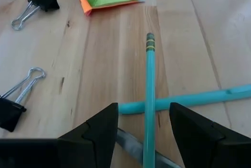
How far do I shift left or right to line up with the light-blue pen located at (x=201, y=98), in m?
right by 0.046 metres
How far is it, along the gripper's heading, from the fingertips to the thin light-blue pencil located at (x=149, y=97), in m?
about 0.016 metres
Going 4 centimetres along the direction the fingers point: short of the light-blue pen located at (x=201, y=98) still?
no
